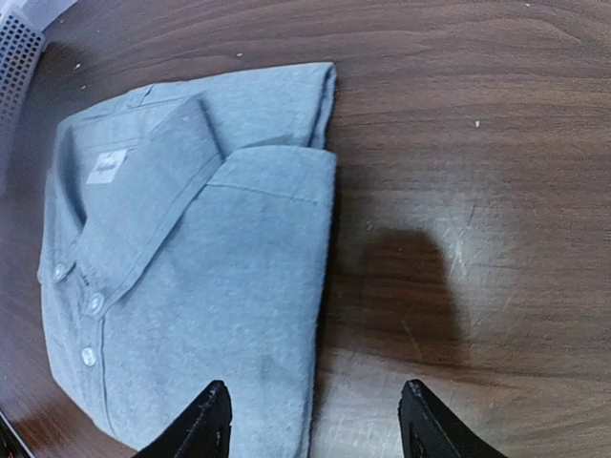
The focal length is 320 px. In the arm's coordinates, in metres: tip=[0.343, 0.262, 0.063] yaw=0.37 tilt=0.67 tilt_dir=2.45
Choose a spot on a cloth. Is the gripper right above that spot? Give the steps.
Cloth: pixel (192, 248)
Where the gripper would land: (356, 361)
Error right in the picture ≈ -0.068 m
Error up in the picture ≈ 0.053 m
Picture right, in the arm's axes = (cos(yaw), sin(yaw)) = (cos(0.37), sin(0.37)) = (0.932, 0.362)
Picture up, in the arm's axes = (-sin(yaw), cos(yaw)) = (-0.362, 0.932)
Move = error right × picture right + error up × picture up = -0.068 × (0.932, 0.362) + 0.053 × (-0.362, 0.932) = (-0.083, 0.025) m
Target = tip + move = (0.343, 0.262) + (-0.083, 0.025) = (0.260, 0.287) m
Distance to move = √((-0.083)² + 0.025²) = 0.087 m
Lined up (within 0.02 m)? 0.087 ≥ 0.02, so no
